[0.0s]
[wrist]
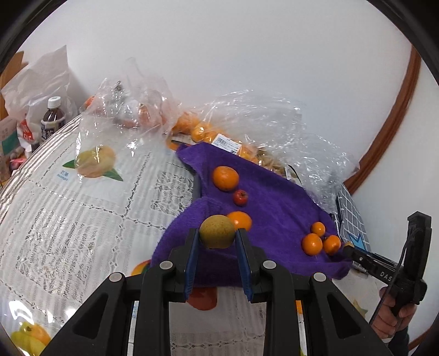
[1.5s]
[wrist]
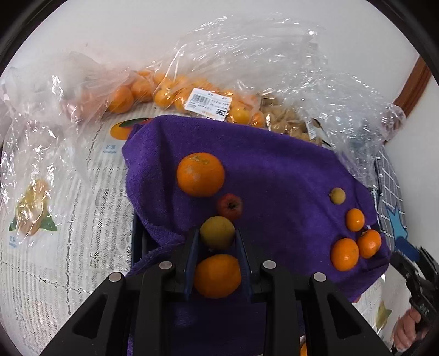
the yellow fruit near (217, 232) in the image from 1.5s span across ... 25mm
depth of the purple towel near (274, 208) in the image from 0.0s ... 303mm
